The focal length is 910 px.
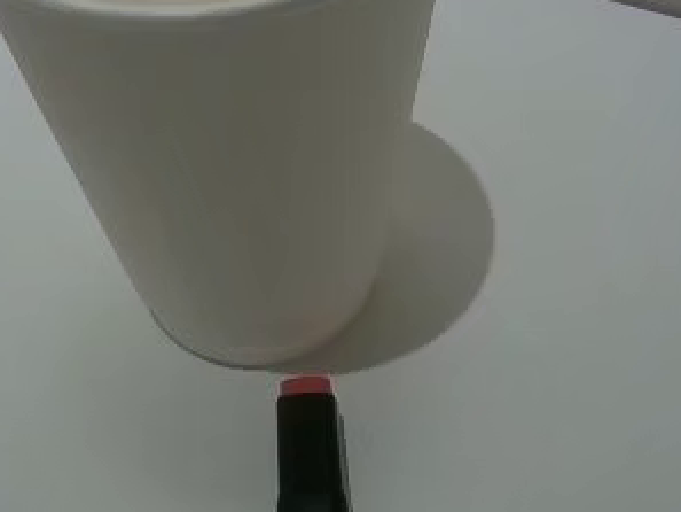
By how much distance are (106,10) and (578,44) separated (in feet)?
0.615

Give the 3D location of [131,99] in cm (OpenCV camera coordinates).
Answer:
(-3.0, -2.2, 12.9)

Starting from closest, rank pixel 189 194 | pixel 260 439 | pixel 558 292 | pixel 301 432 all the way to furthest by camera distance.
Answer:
1. pixel 189 194
2. pixel 301 432
3. pixel 260 439
4. pixel 558 292

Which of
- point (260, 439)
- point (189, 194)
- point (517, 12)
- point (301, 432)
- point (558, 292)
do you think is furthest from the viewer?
point (517, 12)

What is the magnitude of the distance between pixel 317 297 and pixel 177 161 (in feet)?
0.195

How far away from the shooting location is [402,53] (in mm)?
149

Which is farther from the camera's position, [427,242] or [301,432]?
[427,242]

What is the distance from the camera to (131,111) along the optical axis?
0.132 m

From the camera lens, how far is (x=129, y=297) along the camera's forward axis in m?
0.225

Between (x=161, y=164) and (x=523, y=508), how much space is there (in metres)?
0.107

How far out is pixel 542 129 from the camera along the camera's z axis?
254 mm

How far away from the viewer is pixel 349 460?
19.8 centimetres

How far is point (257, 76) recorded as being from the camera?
0.129 m

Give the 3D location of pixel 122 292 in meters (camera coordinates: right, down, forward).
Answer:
(-0.055, 0.009, 0.226)

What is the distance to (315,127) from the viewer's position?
14.5 centimetres

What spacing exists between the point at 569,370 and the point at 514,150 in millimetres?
69

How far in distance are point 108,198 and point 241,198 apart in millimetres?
26

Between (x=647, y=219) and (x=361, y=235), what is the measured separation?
88mm

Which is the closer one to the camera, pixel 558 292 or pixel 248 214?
pixel 248 214

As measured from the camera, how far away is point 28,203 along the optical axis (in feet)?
0.804

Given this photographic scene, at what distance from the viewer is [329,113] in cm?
14.3

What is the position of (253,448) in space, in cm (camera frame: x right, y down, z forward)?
(-2.0, 4.3, 20.0)
